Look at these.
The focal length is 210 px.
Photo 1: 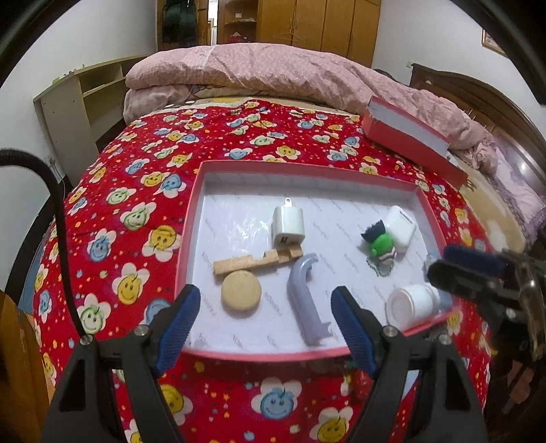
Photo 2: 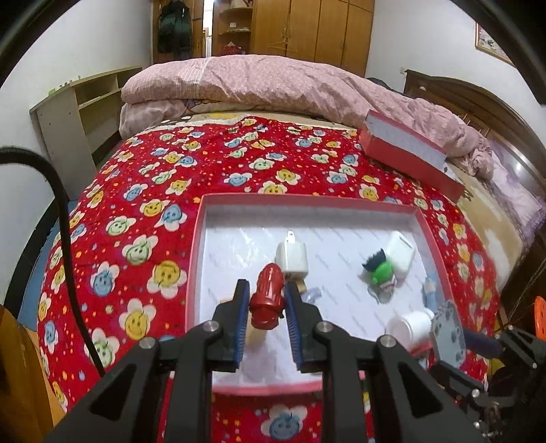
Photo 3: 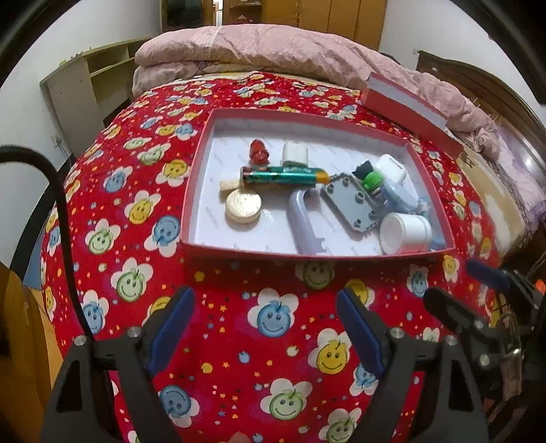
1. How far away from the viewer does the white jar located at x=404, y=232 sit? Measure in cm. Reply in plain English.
The camera is separated from the white jar located at x=404, y=232 by 15.1 cm.
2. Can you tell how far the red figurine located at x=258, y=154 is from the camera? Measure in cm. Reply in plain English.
From the viewpoint of this photo, the red figurine located at x=258, y=154 is 19.9 cm away.
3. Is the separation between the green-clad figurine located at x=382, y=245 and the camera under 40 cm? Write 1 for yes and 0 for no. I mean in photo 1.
1
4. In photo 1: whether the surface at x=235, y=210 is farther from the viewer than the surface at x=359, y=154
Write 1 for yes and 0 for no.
0
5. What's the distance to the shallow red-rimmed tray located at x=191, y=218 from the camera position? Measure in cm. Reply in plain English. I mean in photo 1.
The shallow red-rimmed tray located at x=191, y=218 is at a depth of 16.9 cm.
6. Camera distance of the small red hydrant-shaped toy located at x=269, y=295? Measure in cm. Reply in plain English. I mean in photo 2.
Along the camera's viewing axis, the small red hydrant-shaped toy located at x=269, y=295 is 10.9 cm out.
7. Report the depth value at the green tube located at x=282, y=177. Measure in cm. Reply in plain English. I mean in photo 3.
The green tube located at x=282, y=177 lies at roughly 17.4 cm from the camera.
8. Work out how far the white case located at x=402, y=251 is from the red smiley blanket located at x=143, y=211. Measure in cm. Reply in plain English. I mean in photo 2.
Measured in 3D, the distance from the white case located at x=402, y=251 to the red smiley blanket located at x=143, y=211 is 31.1 cm.
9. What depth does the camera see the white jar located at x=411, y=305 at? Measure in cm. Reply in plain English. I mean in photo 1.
The photo places the white jar located at x=411, y=305 at a depth of 13.3 cm.
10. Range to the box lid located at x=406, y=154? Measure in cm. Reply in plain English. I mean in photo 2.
The camera's distance to the box lid located at x=406, y=154 comes out to 33.1 cm.
